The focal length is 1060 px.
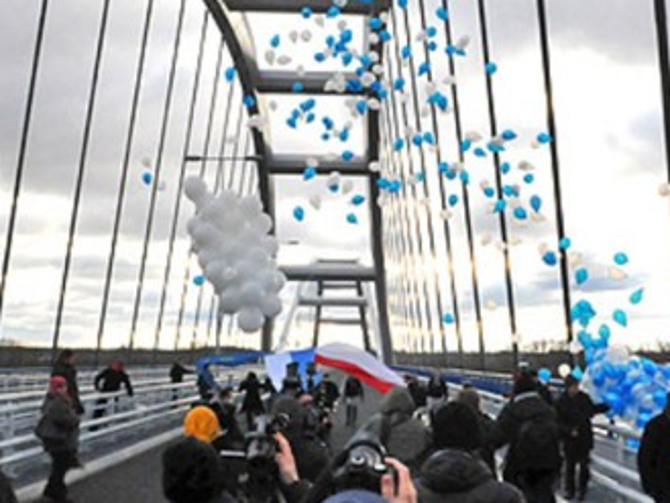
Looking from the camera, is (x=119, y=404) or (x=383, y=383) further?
(x=119, y=404)

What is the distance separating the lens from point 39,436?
1252 centimetres

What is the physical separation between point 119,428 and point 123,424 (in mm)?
796

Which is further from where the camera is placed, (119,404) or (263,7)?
(263,7)

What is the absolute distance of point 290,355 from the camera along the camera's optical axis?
68.3ft

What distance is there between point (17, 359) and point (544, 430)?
54716 millimetres

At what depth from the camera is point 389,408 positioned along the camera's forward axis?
250 inches

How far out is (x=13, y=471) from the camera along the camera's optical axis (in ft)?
46.6

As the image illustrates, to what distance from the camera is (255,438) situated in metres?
4.53

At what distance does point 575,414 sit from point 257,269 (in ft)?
41.3

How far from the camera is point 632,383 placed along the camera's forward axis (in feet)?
38.6

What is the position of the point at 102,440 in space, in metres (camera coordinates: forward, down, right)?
(19.34, 3.42, -4.17)

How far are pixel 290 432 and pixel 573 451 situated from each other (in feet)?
19.2

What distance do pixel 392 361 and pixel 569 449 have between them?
2672 inches

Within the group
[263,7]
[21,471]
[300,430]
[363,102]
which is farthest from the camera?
[263,7]

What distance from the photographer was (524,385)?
44.8 ft

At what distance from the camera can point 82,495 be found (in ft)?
43.0

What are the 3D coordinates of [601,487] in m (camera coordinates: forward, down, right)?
(13.46, 3.06, 3.45)

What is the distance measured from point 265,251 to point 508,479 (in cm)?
1542

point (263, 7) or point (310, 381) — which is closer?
point (310, 381)

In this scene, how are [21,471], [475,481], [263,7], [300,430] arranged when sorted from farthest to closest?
[263,7], [21,471], [300,430], [475,481]

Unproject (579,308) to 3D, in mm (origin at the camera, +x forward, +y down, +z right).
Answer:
(13436, 736, 3153)

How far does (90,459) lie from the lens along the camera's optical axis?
53.8ft
